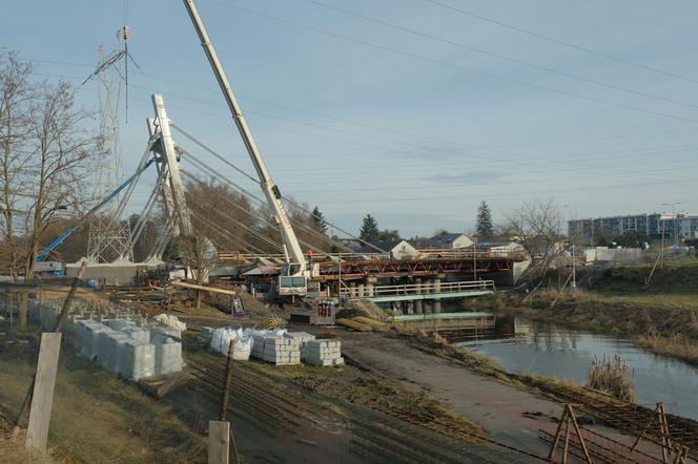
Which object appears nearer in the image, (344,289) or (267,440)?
(267,440)

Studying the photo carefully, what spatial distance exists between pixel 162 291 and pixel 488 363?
65.4ft

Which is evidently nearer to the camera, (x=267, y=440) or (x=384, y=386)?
(x=267, y=440)

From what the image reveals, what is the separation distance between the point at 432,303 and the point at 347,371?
41.2 metres

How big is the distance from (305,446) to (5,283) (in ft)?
47.2

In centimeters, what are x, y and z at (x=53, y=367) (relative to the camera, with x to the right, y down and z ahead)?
(-420, 193, 896)

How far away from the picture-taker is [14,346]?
1727 centimetres

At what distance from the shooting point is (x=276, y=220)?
45.2 meters

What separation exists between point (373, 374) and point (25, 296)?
1241 cm

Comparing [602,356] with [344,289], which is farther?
[344,289]

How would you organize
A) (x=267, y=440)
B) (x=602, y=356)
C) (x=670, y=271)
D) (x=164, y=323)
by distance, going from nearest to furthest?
(x=267, y=440), (x=164, y=323), (x=602, y=356), (x=670, y=271)

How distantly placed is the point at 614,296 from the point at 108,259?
152ft

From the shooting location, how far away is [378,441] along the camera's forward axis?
10.3 m

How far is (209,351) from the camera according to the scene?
1953 cm

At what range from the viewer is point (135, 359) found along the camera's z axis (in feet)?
46.3

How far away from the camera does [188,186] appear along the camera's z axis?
48.6m

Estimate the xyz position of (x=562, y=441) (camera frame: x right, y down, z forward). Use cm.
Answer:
(407, 399, 1200)

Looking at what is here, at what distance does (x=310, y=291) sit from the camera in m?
45.8

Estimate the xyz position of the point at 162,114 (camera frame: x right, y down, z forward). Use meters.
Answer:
(-14.16, -8.90, 47.88)

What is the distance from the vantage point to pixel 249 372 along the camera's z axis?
16.4 meters

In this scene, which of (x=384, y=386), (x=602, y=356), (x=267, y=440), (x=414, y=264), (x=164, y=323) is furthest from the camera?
(x=414, y=264)

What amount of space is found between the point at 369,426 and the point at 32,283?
596 inches

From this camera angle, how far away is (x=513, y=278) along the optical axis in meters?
65.1
